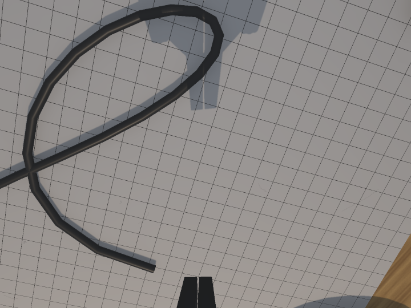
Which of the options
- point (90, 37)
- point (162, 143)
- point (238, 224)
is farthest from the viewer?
point (238, 224)

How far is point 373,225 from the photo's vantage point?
0.24 m

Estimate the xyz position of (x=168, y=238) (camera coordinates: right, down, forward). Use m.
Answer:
(-0.027, 0.061, 0.241)

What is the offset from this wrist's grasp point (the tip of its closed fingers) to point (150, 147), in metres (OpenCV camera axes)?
(-0.032, -0.069, 0.050)

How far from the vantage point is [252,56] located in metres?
0.20

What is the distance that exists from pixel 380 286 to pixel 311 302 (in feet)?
0.18

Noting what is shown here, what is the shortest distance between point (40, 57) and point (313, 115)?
166mm

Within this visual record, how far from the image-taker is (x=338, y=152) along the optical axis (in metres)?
0.22

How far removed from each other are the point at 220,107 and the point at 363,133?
3.72 inches

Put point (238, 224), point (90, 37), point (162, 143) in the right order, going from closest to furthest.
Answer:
point (90, 37)
point (162, 143)
point (238, 224)

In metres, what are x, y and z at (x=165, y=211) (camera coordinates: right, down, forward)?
(-0.027, 0.040, 0.233)

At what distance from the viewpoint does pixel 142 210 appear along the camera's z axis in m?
0.23

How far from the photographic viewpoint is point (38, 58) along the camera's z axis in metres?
0.19

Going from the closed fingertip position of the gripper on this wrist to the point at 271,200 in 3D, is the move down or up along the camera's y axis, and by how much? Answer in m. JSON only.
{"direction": "up", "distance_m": 0.033}

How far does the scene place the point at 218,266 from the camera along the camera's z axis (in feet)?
0.83

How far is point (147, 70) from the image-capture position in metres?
0.20

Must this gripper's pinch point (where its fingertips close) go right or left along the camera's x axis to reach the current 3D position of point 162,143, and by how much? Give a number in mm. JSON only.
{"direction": "left", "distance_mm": 24}

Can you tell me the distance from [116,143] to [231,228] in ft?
0.33

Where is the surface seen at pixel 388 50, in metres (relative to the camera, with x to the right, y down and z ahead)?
(0.108, -0.061, 0.199)

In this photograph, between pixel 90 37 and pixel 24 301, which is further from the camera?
pixel 24 301

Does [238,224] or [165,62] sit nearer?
[165,62]

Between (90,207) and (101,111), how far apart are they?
0.07 meters

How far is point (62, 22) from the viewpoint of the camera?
186 mm

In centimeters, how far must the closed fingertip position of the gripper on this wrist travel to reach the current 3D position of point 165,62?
12.3

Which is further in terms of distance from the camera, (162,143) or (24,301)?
(24,301)

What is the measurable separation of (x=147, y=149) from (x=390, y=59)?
158mm

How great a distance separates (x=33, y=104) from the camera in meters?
0.20
